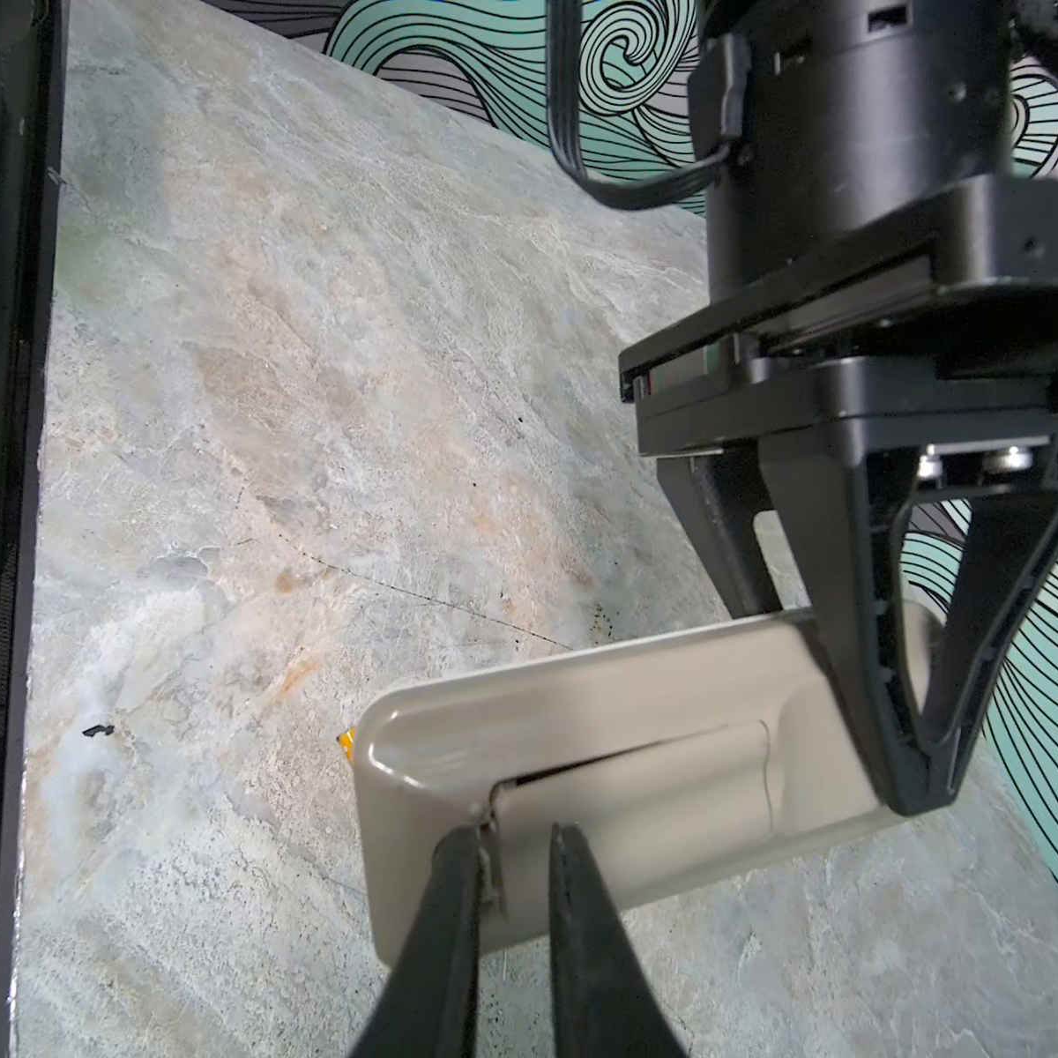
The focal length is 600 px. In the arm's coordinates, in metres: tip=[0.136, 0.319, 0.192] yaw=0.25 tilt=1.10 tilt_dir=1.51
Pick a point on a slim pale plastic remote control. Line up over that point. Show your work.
Slim pale plastic remote control: at (604, 724)
Going straight down, the gripper lands at: (506, 860)
Offset right in the picture ≈ 0.018 m
Offset up in the picture ≈ 0.020 m
Picture right, in the arm's axes = (cos(yaw), sin(yaw)) = (cos(0.25), sin(0.25)) = (0.969, 0.247)
Picture up, in the arm's axes = (-sin(yaw), cos(yaw)) = (-0.247, 0.969)
Move = offset right × picture right + offset up × picture up = 0.018 × (0.969, 0.247) + 0.020 × (-0.247, 0.969) = (0.013, 0.024) m
New position = tip + move = (0.136, 0.319) + (0.013, 0.024) = (0.149, 0.343) m
Length of the move = √(0.013² + 0.024²) = 0.027 m
Already lined up (within 0.02 m)? 0.027 ≥ 0.02, so no
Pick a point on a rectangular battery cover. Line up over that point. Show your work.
Rectangular battery cover: at (650, 778)
Going straight down, the gripper lands at: (506, 860)
Offset right in the picture ≈ 0.027 m
Offset up in the picture ≈ 0.013 m
Picture right, in the arm's axes = (cos(yaw), sin(yaw)) = (cos(0.25), sin(0.25)) = (0.969, 0.247)
Picture up, in the arm's axes = (-sin(yaw), cos(yaw)) = (-0.247, 0.969)
Move = offset right × picture right + offset up × picture up = 0.027 × (0.969, 0.247) + 0.013 × (-0.247, 0.969) = (0.023, 0.019) m
New position = tip + move = (0.136, 0.319) + (0.023, 0.019) = (0.159, 0.338) m
Length of the move = √(0.023² + 0.019²) = 0.030 m
Already lined up (within 0.02 m)? 0.030 ≥ 0.02, so no
